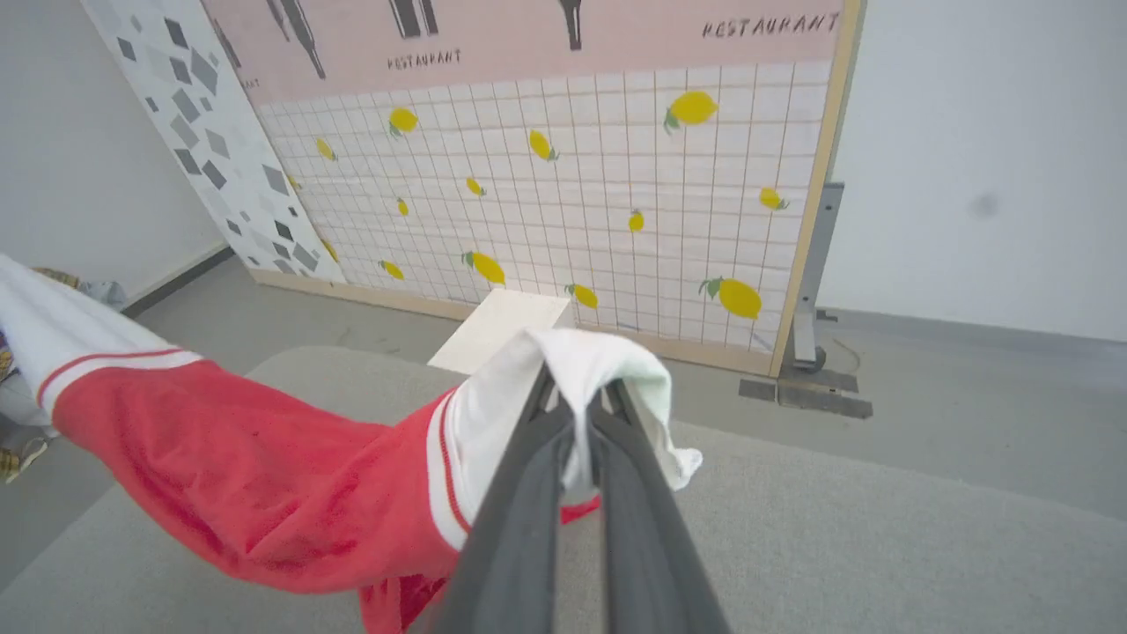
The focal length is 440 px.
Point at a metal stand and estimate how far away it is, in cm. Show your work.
Pixel: (807, 355)
Opposite edges: (805, 370), (825, 184)
Size in the image = √((825 − 805)² + (370 − 184)²) = 187 px
Physical size ≈ 37.0 cm
Distance from the camera = focal length × physical size / size in the image = 440 × 37.0 / 187 = 87.1 cm
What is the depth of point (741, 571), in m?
0.340
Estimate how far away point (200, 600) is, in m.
0.373
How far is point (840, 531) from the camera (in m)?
0.357
